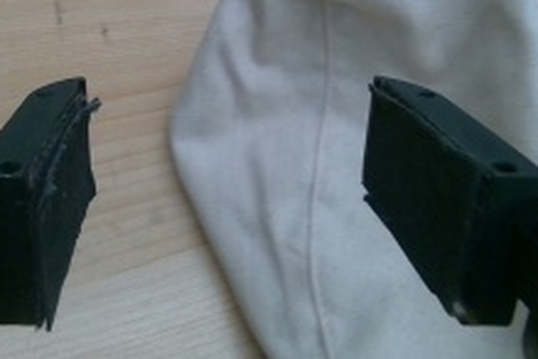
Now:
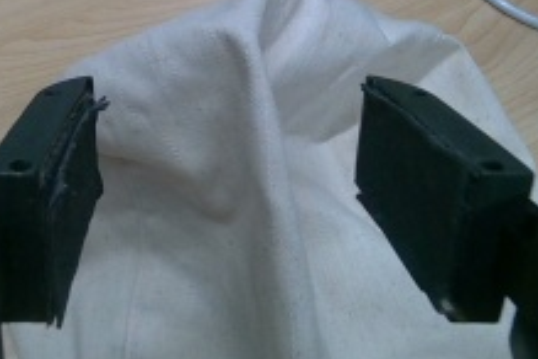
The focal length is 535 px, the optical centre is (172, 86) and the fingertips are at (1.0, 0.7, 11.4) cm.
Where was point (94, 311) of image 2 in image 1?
[274, 156]
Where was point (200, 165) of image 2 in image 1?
[425, 17]
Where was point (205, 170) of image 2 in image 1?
[428, 24]
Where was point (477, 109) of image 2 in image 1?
out of view
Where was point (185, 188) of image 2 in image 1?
[398, 41]
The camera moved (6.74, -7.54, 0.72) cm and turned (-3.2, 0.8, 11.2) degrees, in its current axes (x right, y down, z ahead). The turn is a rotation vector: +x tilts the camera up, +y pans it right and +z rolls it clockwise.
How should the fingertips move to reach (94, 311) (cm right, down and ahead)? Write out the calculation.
In image 1: (274, 156)
Lens distortion: small
Without the rotation = (274, 156) rotated by (3.2, -0.8, -11.2) degrees = (275, 106)
Shift in y = 106 - 311 = -205 px
Pixels from centre = 106 - 86 = 20 px
Depth = (focal length * move down - pixels from centre * move ahead) / shift = (535 * (-7.54) - 20 * 0.72) / (-205) = (-4033.9 - 14.4) / (-205) = -4048.3 / (-205) = 19.7 cm
Right of the camera = (x - centre x) * depth / focal length = (94 - 172) * 19.7 / 535 = -2.9 cm
Down from the camera = (y - centre y) * depth / focal length = (311 - 86) * 19.7 / 535 = 8.3 cm
From the fingertips = (right, down, depth) - fingertips = (-2.9, 8.3, 19.7) - (1.0, 0.7, 11.4) = (-3.9, 7.6, 8.3) cm
Would the fingertips close on that exact spot? no
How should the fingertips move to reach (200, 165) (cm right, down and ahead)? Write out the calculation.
In image 1: (425, 17)
Lens distortion: small
Without the rotation = (425, 17) rotated by (3.2, -0.8, -11.2) degrees = (398, -60)
Shift in y = -60 - 165 = -225 px
Pixels from centre = -60 - 86 = -146 px
Depth = (focal length * move down - pixels from centre * move ahead) / shift = (535 * (-7.54) - (-146) * 0.72) / (-225) = (-4033.9 - (-105.12)) / (-225) = -3928.78 / (-225) = 17.5 cm
Right of the camera = (x - centre x) * depth / focal length = (200 - 172) * 17.5 / 535 = 0.9 cm
Down from the camera = (y - centre y) * depth / focal length = (165 - 86) * 17.5 / 535 = 2.6 cm
From the fingertips = (right, down, depth) - fingertips = (0.9, 2.6, 17.5) - (1.0, 0.7, 11.4) = (-0.1, 1.9, 6.1) cm
Would the fingertips close on that exact spot? no
